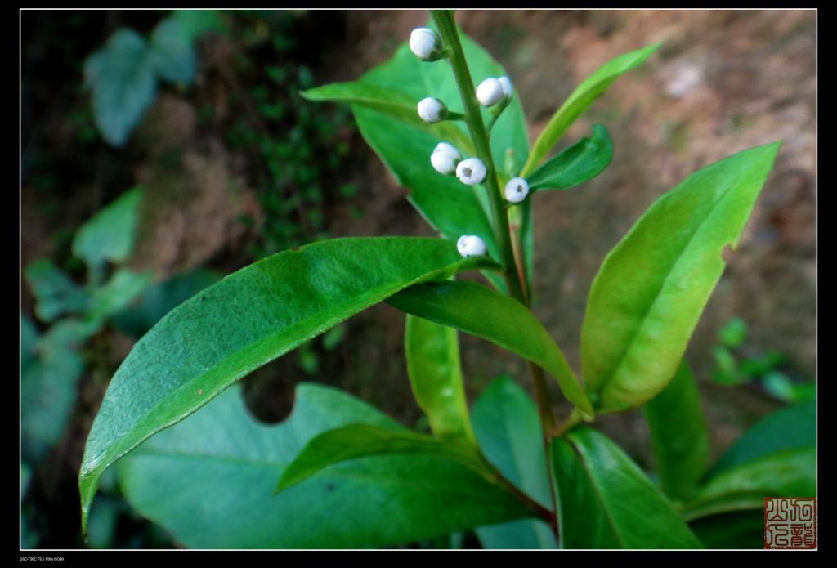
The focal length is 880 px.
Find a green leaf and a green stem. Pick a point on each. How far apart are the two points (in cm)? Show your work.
Green leaf: at (249, 330), depth: about 20.2 cm
Green stem: at (497, 211), depth: about 22.6 cm
Offset across the image: about 6.6 cm
Depth offset = 22.6 - 20.2 = 2.4 cm
Distance = sqrt(offset across the image^2 + depth offset^2) = sqrt(6.6^2 + 2.4^2) = 7.0 cm
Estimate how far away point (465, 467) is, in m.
0.291
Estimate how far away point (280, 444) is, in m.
0.317
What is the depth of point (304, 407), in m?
0.323
